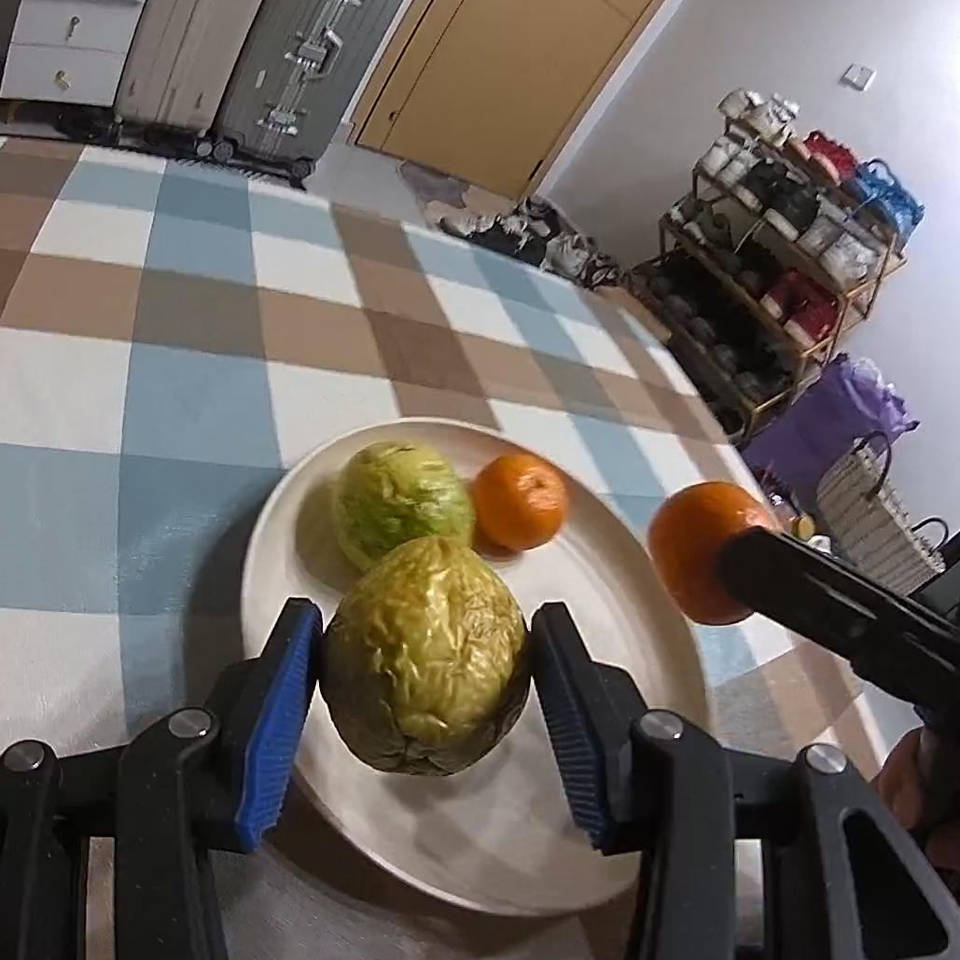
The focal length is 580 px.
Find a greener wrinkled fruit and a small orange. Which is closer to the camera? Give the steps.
Greener wrinkled fruit: pixel (401, 504), depth ≈ 22.9 cm
Small orange: pixel (521, 502), depth ≈ 29.2 cm
Compare the depths: 22.9 < 29.2
Closer to the camera: greener wrinkled fruit
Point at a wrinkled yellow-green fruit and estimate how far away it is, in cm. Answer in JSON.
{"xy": [427, 656], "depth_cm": 10.5}
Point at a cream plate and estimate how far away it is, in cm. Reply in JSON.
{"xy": [535, 852], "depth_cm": 19.9}
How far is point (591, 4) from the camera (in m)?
2.238
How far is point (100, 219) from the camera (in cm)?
34.1
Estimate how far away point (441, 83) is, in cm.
245.0
